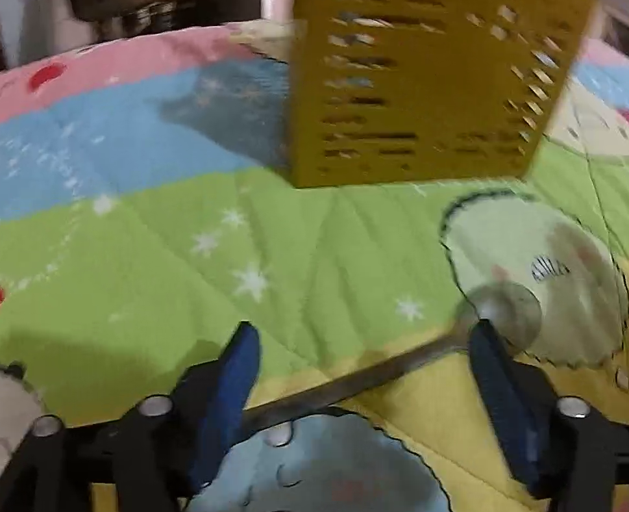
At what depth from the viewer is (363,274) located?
0.181 metres

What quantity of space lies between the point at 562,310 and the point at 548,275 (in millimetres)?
21

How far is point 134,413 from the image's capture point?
76 mm

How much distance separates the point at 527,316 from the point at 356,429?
96 mm

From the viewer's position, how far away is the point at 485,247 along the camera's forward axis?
0.191 meters

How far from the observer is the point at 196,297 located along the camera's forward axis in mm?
171

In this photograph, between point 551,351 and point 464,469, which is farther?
point 551,351

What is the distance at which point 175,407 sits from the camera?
8.0 centimetres

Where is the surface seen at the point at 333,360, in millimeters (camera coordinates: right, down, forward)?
(7, 42, 157)

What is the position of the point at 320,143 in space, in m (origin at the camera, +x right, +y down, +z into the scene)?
(0.002, -0.056, 0.194)

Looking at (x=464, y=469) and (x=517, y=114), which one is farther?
(x=517, y=114)

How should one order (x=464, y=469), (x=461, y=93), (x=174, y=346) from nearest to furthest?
(x=464, y=469) → (x=174, y=346) → (x=461, y=93)

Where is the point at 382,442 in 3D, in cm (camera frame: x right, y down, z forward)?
(2.4, 7.0, 13.8)

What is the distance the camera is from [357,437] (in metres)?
0.139

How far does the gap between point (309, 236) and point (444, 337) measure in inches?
3.09

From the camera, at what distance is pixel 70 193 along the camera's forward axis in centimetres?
19.9

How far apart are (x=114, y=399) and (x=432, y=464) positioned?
0.414 ft

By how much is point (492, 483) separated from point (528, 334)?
72mm

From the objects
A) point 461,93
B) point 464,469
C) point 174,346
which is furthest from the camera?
point 461,93

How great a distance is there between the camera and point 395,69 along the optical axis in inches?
6.48

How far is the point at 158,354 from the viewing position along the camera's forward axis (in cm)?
15.4

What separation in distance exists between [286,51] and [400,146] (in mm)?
152

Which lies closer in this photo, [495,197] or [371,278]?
[371,278]
